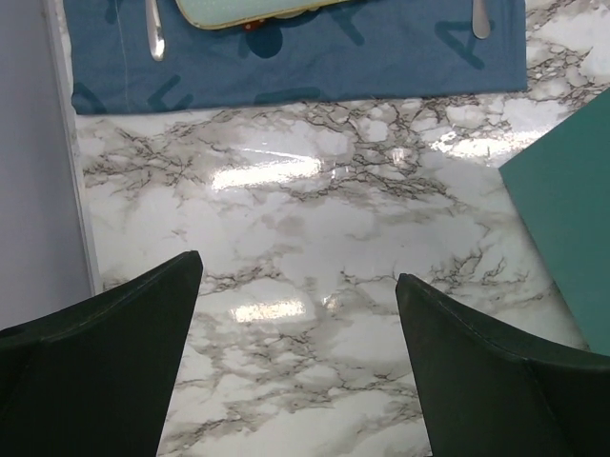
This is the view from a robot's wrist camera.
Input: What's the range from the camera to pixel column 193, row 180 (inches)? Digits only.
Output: 14.5
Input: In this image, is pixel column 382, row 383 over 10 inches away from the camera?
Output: Yes
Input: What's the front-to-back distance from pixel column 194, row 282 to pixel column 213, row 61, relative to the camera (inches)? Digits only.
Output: 7.6
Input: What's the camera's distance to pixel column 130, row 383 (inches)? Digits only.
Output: 3.8
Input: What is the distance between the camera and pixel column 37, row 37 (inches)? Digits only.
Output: 13.5
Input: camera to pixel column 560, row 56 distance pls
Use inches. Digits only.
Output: 14.4
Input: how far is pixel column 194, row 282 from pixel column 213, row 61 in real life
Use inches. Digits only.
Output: 10.5
